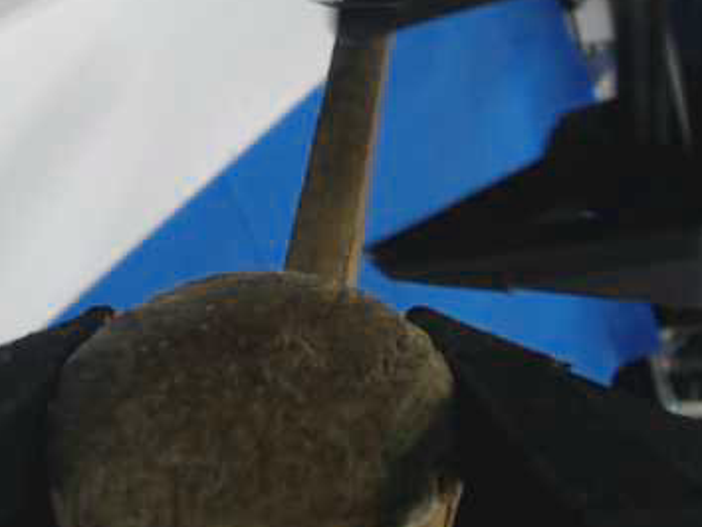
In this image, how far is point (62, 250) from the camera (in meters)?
0.37

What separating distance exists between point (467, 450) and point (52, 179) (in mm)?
261

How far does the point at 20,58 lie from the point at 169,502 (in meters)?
0.28

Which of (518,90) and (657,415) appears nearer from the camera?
(657,415)

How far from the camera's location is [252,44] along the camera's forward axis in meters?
0.47

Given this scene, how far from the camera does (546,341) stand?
0.71 meters

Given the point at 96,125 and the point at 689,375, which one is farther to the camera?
the point at 689,375

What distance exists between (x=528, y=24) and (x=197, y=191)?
33.3 centimetres

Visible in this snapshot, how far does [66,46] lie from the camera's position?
37.6 cm

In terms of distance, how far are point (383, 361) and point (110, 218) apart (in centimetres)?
27.9

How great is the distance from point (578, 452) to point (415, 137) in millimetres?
484

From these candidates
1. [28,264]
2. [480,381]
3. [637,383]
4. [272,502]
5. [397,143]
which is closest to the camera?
[272,502]

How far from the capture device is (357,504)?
0.11 metres

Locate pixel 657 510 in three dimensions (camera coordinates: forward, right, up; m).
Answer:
(0.096, 0.023, -0.018)

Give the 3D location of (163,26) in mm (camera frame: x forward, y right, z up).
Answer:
(419, -62, 79)

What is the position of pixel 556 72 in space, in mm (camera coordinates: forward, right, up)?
(746, 118, 110)

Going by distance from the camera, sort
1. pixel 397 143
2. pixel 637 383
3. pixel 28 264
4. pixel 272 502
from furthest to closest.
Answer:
pixel 637 383
pixel 397 143
pixel 28 264
pixel 272 502

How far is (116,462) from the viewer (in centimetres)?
11.1

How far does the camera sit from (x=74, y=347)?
141 mm

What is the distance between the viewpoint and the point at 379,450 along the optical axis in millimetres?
113

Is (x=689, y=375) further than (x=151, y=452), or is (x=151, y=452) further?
(x=689, y=375)

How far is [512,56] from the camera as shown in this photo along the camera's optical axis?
69.1cm
